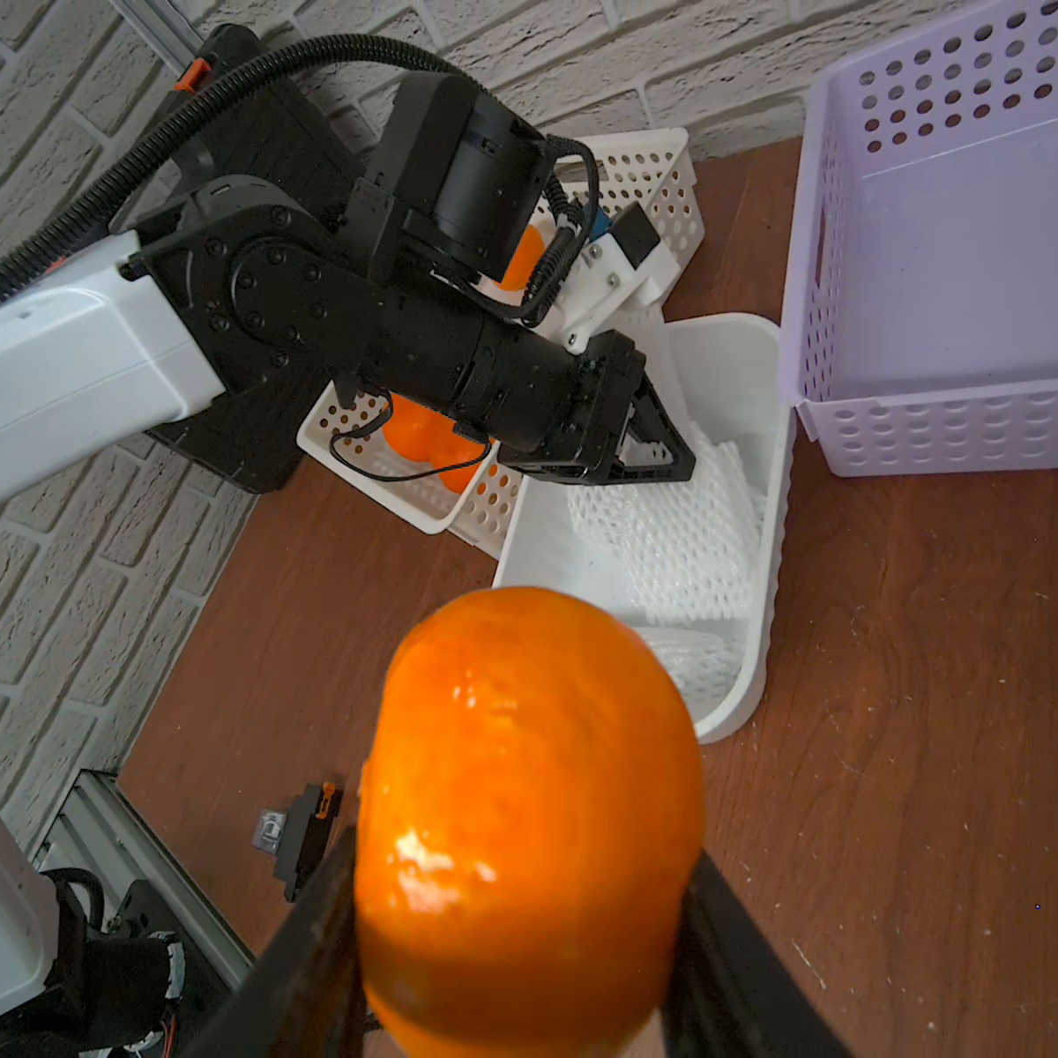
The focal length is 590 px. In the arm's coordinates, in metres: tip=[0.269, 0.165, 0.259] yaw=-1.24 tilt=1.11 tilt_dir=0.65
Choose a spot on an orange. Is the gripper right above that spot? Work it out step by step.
Orange: at (532, 813)
Where the gripper would land: (521, 857)
Gap right in the image ≈ 0.020 m
Gap up in the image ≈ 0.002 m
Image right, in the arm's axes = (cos(yaw), sin(yaw)) = (cos(-1.24), sin(-1.24)) = (0.325, -0.946)
Image up, in the arm's axes = (-sin(yaw), cos(yaw)) = (0.946, 0.325)
Move = gap right × image right + gap up × image up = 0.020 × (0.325, -0.946) + 0.002 × (0.946, 0.325) = (0.008, -0.018) m
New position = tip + move = (0.269, 0.165) + (0.008, -0.018) = (0.277, 0.147) m
Length of the move = √(0.008² + (-0.018)²) = 0.01970 m
Lined up (within 0.02 m)? 0.01970 < 0.02, so yes
